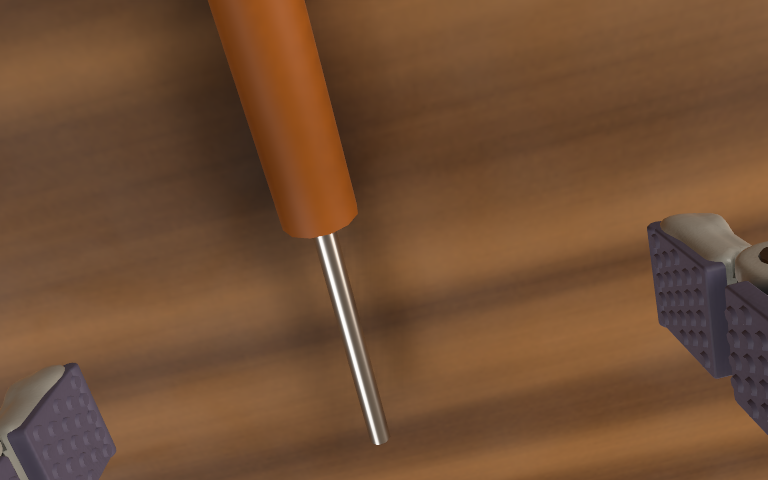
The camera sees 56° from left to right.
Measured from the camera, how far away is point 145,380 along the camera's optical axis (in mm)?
198

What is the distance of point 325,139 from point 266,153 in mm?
13

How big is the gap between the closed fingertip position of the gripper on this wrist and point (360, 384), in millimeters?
42

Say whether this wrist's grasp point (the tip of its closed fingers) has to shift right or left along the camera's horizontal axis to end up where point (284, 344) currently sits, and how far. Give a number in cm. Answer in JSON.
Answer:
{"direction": "left", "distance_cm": 2.4}

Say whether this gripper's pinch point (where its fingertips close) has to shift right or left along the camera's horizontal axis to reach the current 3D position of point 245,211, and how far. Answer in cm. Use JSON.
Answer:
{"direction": "left", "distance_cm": 3.0}

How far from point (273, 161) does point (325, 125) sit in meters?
0.01

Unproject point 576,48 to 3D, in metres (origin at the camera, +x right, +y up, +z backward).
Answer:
(0.042, 0.042, -0.160)

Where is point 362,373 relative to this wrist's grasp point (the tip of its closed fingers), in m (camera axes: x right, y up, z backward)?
(-0.003, -0.014, -0.037)

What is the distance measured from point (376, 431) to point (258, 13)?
114 mm

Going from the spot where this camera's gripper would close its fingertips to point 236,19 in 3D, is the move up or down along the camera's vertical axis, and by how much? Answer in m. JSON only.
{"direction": "up", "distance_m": 0.061}

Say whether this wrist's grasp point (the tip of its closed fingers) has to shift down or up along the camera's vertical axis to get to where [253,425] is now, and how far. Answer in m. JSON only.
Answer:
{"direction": "down", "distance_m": 0.033}

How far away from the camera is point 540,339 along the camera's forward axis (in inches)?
7.96

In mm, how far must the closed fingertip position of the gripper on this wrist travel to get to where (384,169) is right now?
44

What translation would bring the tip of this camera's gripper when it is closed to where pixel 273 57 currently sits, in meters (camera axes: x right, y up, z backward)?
(-0.018, 0.055, 0.011)

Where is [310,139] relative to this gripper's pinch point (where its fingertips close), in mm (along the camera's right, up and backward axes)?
(-12, 41, 1)

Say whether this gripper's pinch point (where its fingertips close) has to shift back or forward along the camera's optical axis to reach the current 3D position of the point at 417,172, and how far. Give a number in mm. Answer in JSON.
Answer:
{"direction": "forward", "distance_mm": 24}

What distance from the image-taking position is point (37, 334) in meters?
0.19

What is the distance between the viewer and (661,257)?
0.14 m

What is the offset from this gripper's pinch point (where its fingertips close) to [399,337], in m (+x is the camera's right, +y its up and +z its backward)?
(0.007, -0.006, -0.049)

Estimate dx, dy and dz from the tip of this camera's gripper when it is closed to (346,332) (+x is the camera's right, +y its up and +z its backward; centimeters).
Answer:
(-0.6, -0.2, -3.0)
